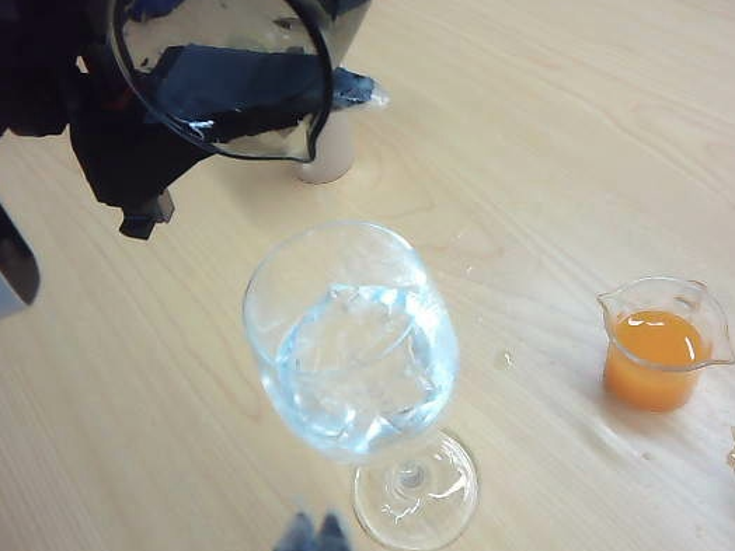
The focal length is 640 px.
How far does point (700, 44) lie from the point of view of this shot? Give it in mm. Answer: 553 mm.
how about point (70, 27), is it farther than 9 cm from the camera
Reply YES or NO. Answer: YES.
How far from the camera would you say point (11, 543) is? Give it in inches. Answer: 15.9 in.
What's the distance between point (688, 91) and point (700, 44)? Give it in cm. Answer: 6.5 cm.
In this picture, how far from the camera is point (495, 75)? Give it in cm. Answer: 58.3 cm.
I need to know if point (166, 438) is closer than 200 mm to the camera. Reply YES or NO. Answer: NO.
